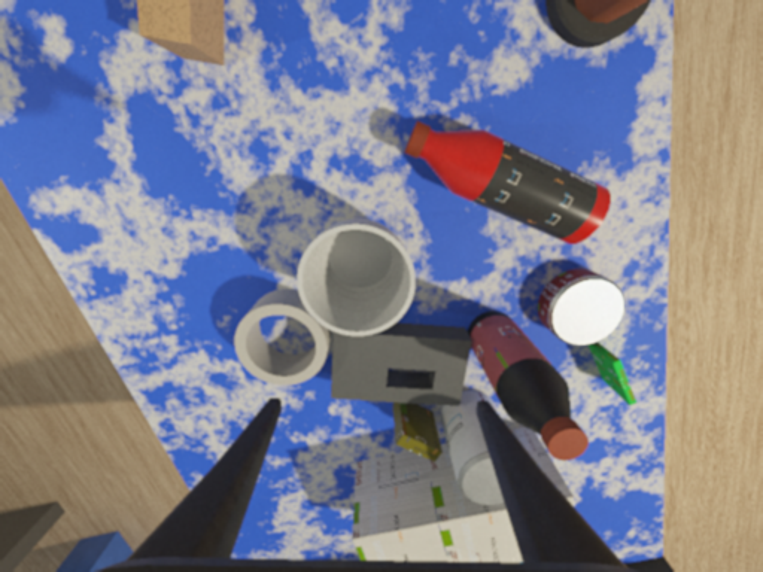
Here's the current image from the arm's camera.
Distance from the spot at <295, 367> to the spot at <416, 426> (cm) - 16.1 centimetres
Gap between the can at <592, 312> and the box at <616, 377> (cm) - 1.8 centimetres
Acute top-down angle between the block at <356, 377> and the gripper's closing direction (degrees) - 4°
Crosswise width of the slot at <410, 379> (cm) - 2.6 centimetres
